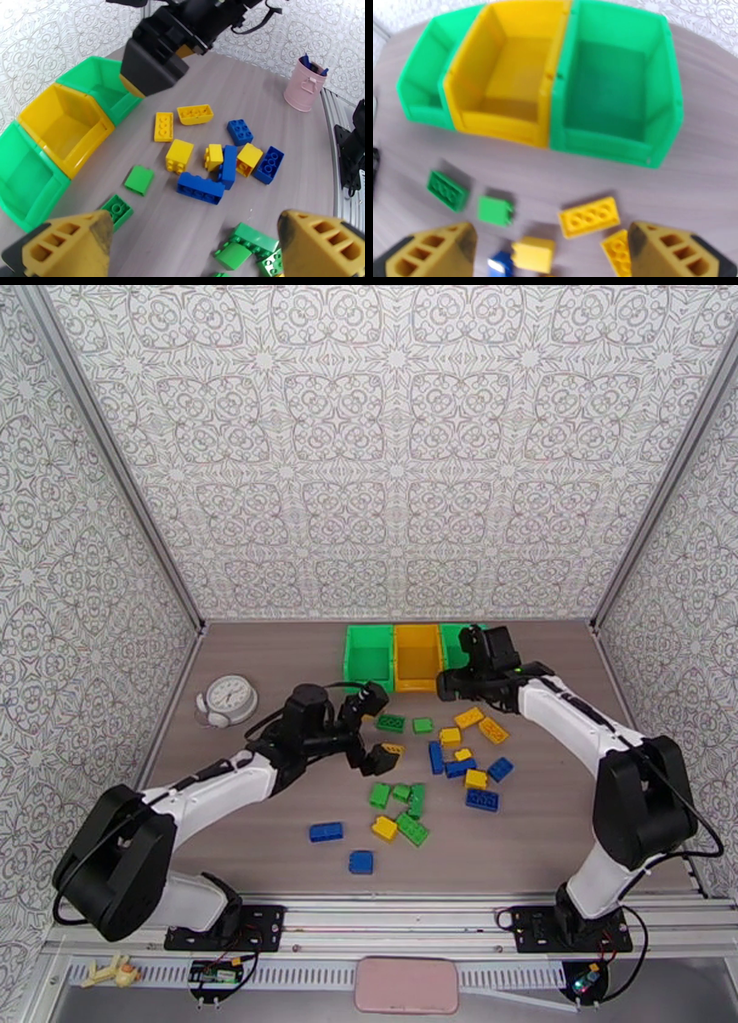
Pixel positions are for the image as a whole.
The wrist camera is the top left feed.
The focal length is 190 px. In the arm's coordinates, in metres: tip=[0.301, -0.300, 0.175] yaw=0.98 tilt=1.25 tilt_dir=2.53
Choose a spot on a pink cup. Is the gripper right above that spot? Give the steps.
Pink cup: at (304, 84)
Where the gripper would land: (182, 257)
Error right in the image ≈ 0.277 m
Error up in the image ≈ 0.319 m
Image right, in the arm's axes = (cos(yaw), sin(yaw)) = (cos(0.98), sin(0.98)) = (0.557, 0.830)
Image up, in the arm's axes = (-sin(yaw), cos(yaw)) = (-0.830, 0.557)
Move = error right × image right + error up × image up = 0.277 × (0.557, 0.830) + 0.319 × (-0.830, 0.557) = (-0.110, 0.408) m
New position = tip + move = (0.301, -0.300) + (-0.110, 0.408) = (0.191, 0.108) m
Length of the move = √((-0.110)² + 0.408²) = 0.423 m
Lined up (within 0.02 m)? 0.423 ≥ 0.02, so no
